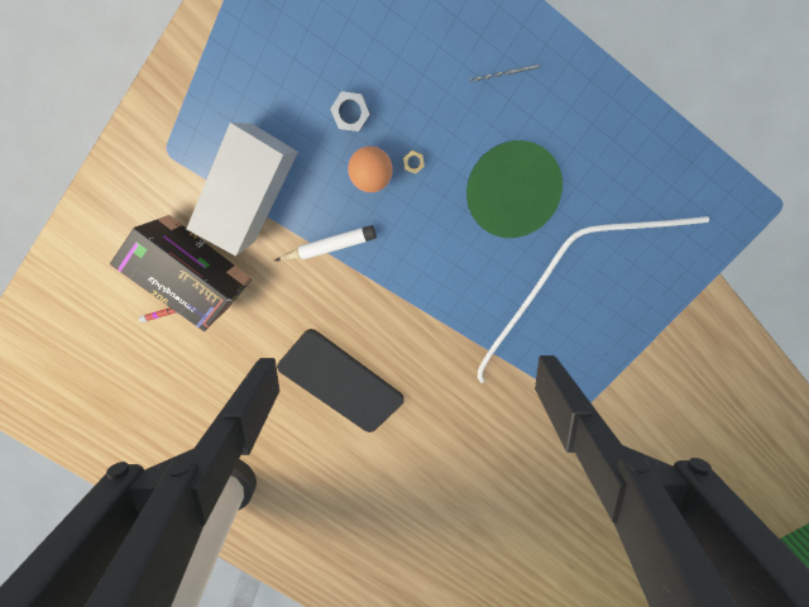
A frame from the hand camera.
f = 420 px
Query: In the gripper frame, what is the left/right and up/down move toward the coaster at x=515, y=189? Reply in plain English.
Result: 11.2cm to the right and 2.9cm up in the gripper frame.
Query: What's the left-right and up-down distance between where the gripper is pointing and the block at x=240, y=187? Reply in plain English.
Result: Move 15.1cm to the left and 3.6cm up.
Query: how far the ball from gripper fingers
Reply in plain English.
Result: The gap is 27.5cm.
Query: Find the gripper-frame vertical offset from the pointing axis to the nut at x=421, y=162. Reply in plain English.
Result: 5.6cm up in the tool frame.
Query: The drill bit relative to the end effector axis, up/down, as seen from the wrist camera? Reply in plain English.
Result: Should be 13.4cm up.
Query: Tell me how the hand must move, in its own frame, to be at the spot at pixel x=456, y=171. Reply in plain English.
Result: The move is 5.2cm to the right, 4.6cm up and 30.9cm forward.
